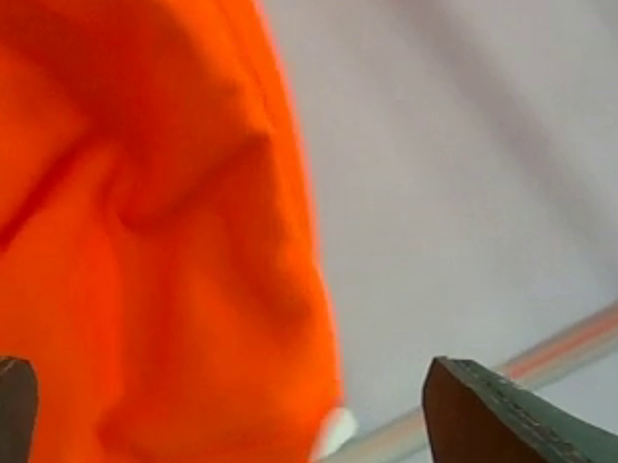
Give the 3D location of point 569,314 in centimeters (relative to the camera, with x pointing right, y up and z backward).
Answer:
(19.5, -6.3, -61.0)

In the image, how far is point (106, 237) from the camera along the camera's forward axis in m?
0.192

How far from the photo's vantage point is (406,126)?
625 mm

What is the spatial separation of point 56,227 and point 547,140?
466 millimetres

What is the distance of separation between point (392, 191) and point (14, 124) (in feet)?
1.576

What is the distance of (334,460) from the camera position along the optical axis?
498mm

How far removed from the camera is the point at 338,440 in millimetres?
685

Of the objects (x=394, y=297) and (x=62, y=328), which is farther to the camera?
(x=394, y=297)

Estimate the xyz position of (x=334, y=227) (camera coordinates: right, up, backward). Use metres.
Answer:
(0.021, 0.003, -0.671)

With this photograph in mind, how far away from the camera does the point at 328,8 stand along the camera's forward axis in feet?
2.054

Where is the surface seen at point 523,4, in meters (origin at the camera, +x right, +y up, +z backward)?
(0.148, 0.157, -0.570)

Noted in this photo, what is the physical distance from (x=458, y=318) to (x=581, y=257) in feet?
0.351

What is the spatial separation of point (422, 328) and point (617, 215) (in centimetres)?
17.5

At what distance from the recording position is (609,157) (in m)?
0.572

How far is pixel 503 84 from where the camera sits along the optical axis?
0.588 meters

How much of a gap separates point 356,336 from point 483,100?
0.227 m

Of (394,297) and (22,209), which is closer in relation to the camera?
(22,209)

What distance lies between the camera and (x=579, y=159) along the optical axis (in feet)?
1.903

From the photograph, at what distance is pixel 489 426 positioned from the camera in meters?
0.111

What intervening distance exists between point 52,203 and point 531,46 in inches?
18.18
